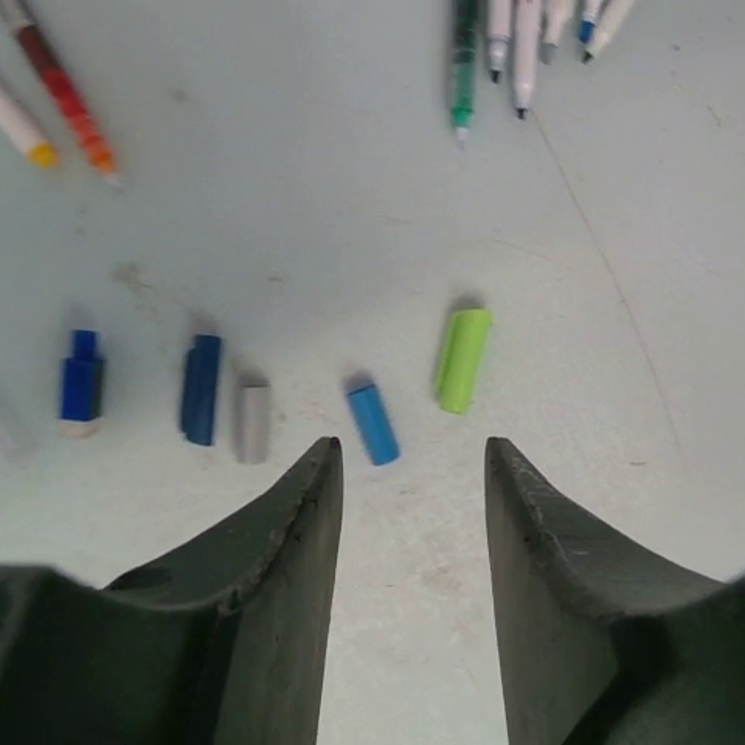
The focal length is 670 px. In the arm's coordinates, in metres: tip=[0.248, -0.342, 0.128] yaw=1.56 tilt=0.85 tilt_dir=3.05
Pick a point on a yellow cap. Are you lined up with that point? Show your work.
Yellow cap: at (44, 155)
Spot straight below the gripper: (393, 407)
Offset right in the image: about -0.128 m
Offset up in the image: about 0.096 m
Image right, in the arm's axes = (cos(yaw), sin(yaw)) = (cos(1.56), sin(1.56)) = (0.011, 1.000)
Image up, in the arm's axes = (-sin(yaw), cos(yaw)) = (-1.000, 0.011)
Move = offset right * image right + offset up * image up = -0.128 * (0.011, 1.000) + 0.096 * (-1.000, 0.011) = (-0.097, -0.127) m
Goal = tip + move = (0.248, -0.342) + (-0.097, -0.127) = (0.151, -0.469) m
Distance to move = sqrt((-0.097)^2 + (-0.127)^2) = 0.160 m
Lined up (within 0.02 m)? 0.160 >= 0.02, so no
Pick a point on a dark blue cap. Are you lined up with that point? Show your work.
Dark blue cap: at (84, 365)
Spot straight below the gripper: (393, 407)
Offset right in the image: about -0.113 m
Offset up in the image: about 0.018 m
Image right, in the arm's axes = (cos(yaw), sin(yaw)) = (cos(1.56), sin(1.56)) = (0.011, 1.000)
Image up, in the arm's axes = (-sin(yaw), cos(yaw)) = (-1.000, 0.011)
Move = offset right * image right + offset up * image up = -0.113 * (0.011, 1.000) + 0.018 * (-1.000, 0.011) = (-0.019, -0.113) m
Goal = tip + move = (0.248, -0.342) + (-0.019, -0.113) = (0.229, -0.455) m
Distance to move = sqrt((-0.019)^2 + (-0.113)^2) = 0.115 m
Lined up (within 0.02 m)? 0.115 >= 0.02, so no
